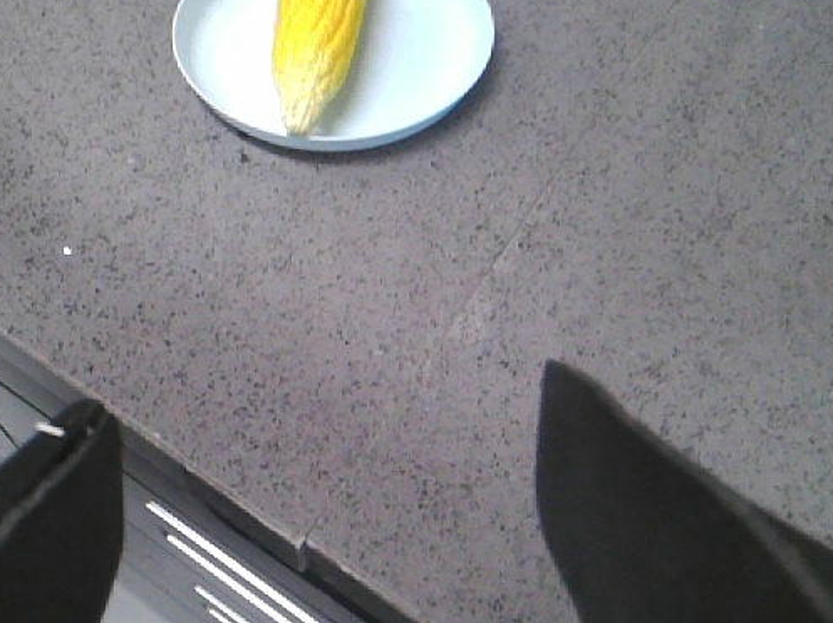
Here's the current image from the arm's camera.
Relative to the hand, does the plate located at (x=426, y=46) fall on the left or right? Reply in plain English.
From the hand's current position, the plate is to the right.

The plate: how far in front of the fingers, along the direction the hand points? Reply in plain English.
Projected onto the approach axis, the distance from the fingertips to the plate comes to 15.5 inches.

